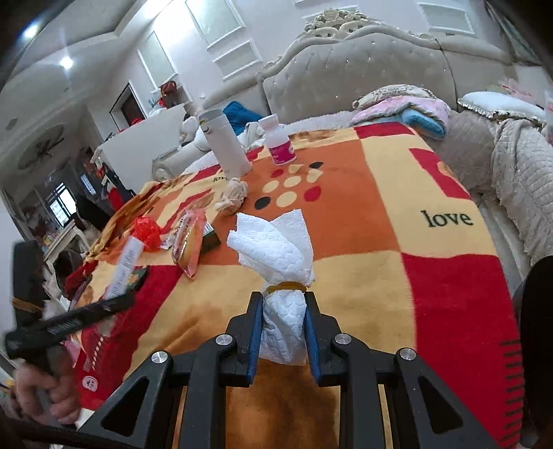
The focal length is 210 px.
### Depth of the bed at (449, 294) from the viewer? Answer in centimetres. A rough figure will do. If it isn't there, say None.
~11 cm

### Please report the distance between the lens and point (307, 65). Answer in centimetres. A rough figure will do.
~110 cm

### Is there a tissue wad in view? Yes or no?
yes

